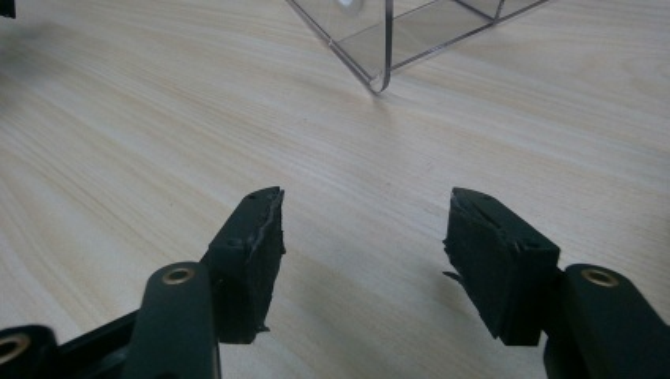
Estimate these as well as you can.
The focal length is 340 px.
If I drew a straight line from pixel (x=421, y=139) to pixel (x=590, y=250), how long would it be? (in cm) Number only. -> 7.2
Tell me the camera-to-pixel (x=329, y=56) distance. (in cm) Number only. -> 19.3
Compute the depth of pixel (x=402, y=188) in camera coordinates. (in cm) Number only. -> 13.5
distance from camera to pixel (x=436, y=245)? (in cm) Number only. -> 11.9
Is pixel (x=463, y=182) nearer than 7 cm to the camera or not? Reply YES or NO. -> NO.
